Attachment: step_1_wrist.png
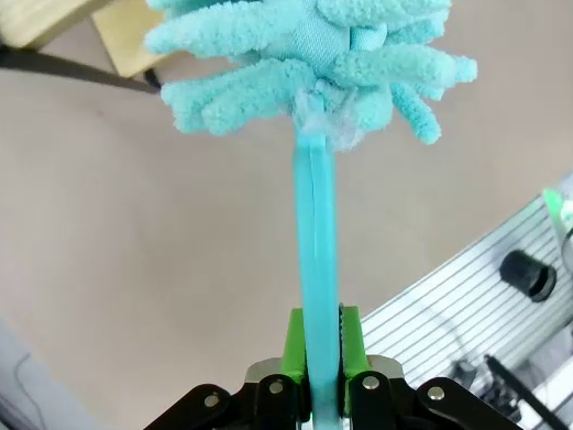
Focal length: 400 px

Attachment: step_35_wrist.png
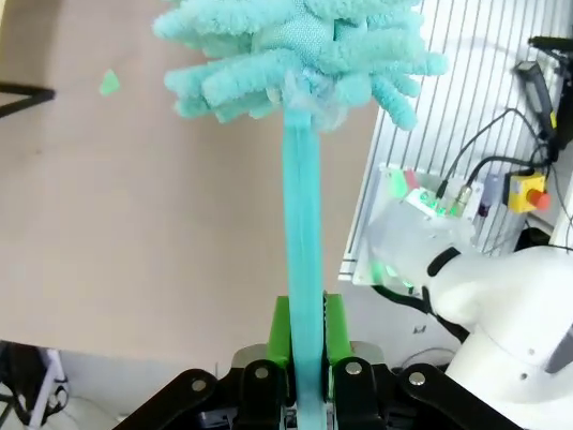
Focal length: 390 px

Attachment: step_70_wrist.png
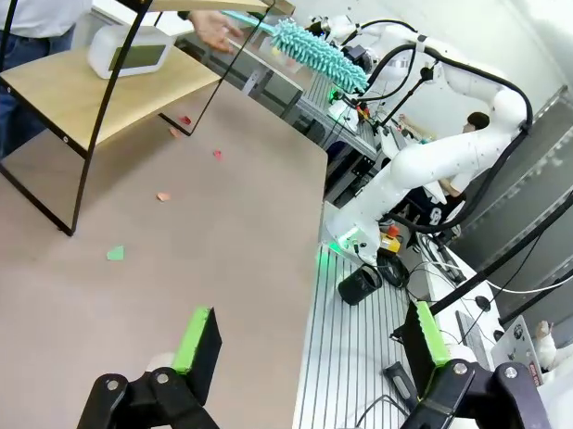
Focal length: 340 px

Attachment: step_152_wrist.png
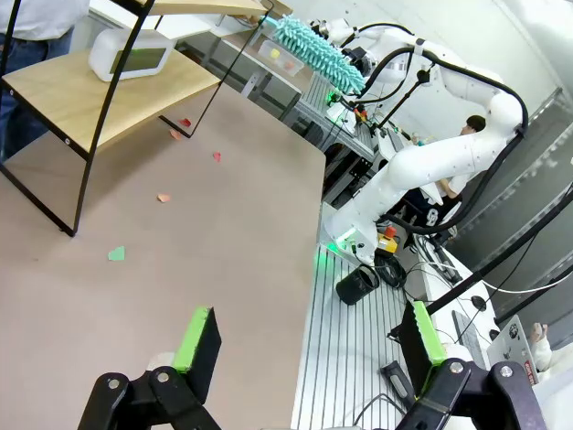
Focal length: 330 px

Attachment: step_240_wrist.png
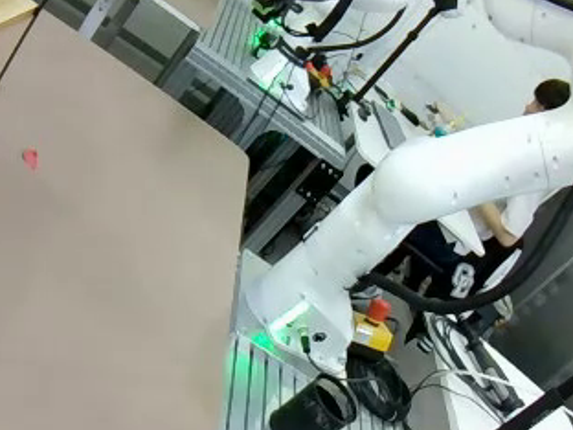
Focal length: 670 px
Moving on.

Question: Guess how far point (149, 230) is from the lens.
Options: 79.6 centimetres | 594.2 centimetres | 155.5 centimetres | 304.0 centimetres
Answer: 79.6 centimetres

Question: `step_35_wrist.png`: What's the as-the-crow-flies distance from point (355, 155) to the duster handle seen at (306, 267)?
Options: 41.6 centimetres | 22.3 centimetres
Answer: 41.6 centimetres

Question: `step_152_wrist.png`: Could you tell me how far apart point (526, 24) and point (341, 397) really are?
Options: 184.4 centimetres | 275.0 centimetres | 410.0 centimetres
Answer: 410.0 centimetres

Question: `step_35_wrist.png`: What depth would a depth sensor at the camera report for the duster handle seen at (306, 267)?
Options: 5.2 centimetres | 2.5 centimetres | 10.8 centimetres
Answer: 10.8 centimetres

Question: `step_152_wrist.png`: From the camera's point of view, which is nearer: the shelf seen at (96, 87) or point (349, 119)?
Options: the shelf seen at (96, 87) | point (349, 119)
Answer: the shelf seen at (96, 87)

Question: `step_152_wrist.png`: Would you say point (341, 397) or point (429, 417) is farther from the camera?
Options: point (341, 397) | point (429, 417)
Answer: point (341, 397)

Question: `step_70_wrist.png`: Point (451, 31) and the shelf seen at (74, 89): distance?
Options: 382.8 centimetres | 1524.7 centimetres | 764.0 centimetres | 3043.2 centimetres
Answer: 382.8 centimetres

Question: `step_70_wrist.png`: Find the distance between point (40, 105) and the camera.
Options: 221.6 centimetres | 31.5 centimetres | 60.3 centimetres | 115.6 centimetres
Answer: 31.5 centimetres

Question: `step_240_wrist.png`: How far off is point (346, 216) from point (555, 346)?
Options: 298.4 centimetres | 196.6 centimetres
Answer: 298.4 centimetres

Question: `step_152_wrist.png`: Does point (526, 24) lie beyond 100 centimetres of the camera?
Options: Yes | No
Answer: Yes

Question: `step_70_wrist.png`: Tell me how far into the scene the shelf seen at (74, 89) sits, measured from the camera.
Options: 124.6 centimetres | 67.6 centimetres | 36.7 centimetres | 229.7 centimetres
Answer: 36.7 centimetres

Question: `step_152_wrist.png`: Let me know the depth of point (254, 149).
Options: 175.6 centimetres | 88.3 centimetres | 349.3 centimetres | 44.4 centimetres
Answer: 88.3 centimetres

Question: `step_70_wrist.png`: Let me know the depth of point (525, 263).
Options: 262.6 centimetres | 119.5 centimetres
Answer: 262.6 centimetres

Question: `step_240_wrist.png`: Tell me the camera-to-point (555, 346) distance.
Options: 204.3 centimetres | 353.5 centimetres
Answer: 353.5 centimetres

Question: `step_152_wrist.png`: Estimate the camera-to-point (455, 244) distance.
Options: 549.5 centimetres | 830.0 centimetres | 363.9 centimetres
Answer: 363.9 centimetres

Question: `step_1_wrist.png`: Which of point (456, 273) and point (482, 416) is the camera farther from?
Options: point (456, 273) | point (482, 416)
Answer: point (456, 273)

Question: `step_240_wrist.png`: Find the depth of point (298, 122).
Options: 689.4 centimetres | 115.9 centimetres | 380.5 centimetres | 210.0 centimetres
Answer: 210.0 centimetres

